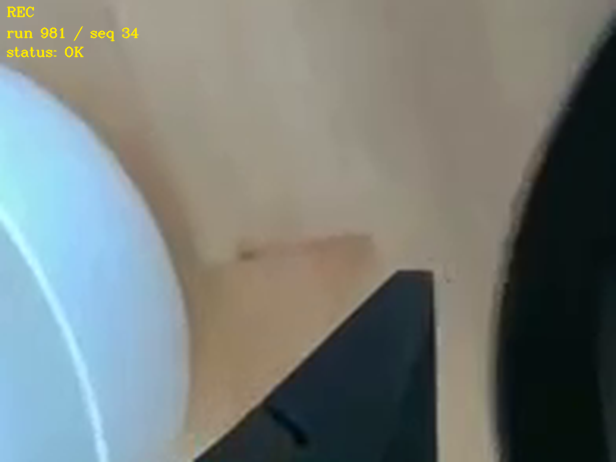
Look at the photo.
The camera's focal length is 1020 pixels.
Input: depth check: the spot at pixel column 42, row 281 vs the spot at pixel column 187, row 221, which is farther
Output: spot at pixel column 187, row 221
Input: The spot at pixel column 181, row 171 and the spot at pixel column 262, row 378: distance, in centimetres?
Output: 5.3
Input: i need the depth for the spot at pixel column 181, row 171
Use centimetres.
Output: 24.2
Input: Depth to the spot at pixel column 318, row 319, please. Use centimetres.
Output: 24.0
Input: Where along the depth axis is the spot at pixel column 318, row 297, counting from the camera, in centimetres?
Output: 23.8
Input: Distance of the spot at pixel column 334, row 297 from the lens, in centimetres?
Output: 23.6
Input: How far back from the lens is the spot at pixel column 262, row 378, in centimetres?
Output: 25.2
